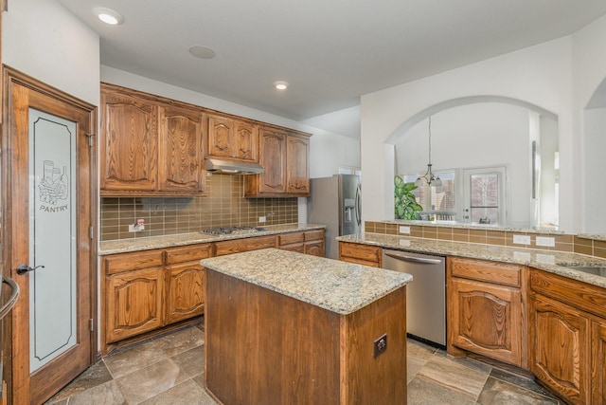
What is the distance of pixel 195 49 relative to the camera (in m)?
2.64

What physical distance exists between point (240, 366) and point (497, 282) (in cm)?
196

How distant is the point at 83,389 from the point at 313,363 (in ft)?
6.09

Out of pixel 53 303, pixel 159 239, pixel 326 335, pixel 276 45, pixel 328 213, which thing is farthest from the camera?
pixel 328 213

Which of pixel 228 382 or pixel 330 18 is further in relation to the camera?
pixel 330 18

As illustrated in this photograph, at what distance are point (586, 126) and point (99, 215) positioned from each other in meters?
4.19

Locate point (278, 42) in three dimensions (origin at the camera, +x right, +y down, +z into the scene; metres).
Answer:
(-0.21, -1.38, 2.53)

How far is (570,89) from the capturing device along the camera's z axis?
2400 mm

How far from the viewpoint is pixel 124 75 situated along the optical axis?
10.1 feet

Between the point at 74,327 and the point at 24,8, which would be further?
the point at 74,327

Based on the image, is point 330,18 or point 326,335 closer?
point 326,335

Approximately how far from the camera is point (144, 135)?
9.62 ft

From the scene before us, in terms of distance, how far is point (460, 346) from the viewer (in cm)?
243

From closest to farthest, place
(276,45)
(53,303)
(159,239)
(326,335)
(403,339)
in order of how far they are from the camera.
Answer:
1. (326,335)
2. (403,339)
3. (53,303)
4. (276,45)
5. (159,239)

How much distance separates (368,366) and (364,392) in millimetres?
104

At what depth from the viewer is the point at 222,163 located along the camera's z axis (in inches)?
137

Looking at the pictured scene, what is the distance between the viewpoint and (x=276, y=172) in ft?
14.1

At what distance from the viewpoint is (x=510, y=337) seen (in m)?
2.19

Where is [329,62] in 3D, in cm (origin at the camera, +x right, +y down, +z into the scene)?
(26, -138, 289)

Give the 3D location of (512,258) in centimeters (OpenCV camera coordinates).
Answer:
(157, 42, 221)

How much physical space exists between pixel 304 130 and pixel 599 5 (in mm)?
3812

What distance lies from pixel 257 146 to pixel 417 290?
2657 mm

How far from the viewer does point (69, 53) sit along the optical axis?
2.16 meters
